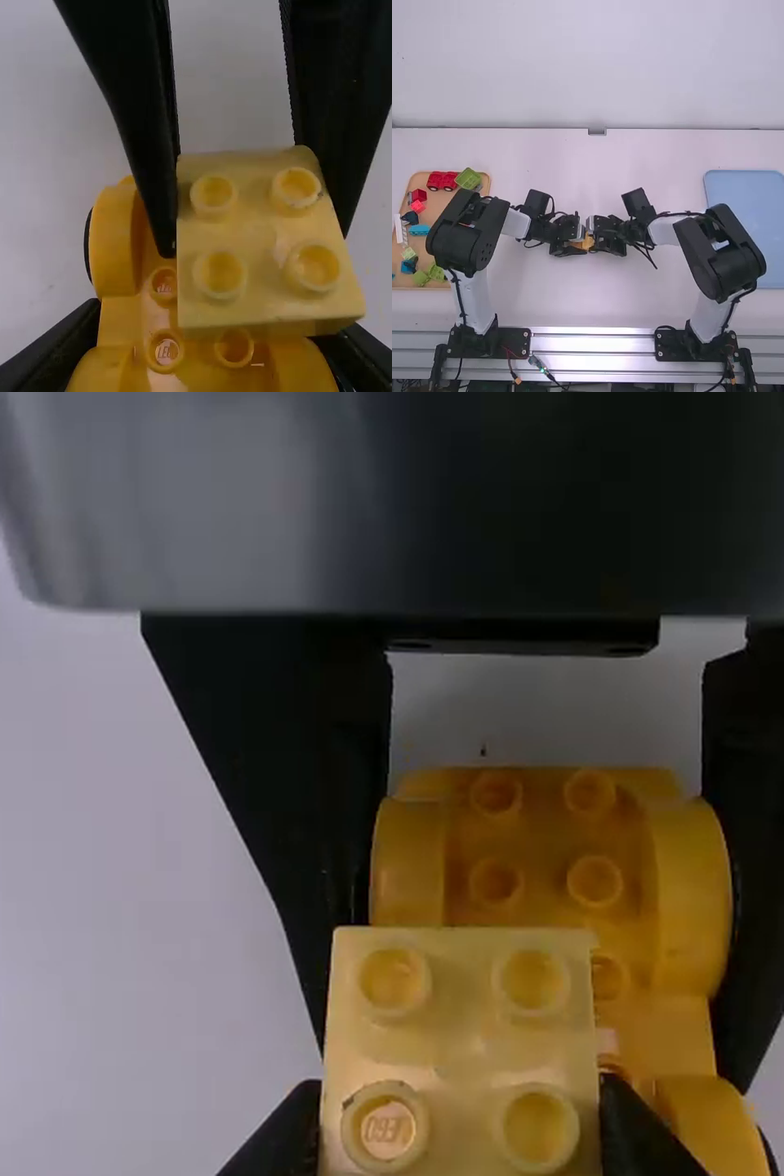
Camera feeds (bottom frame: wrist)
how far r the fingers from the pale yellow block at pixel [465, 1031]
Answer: 0.6 inches
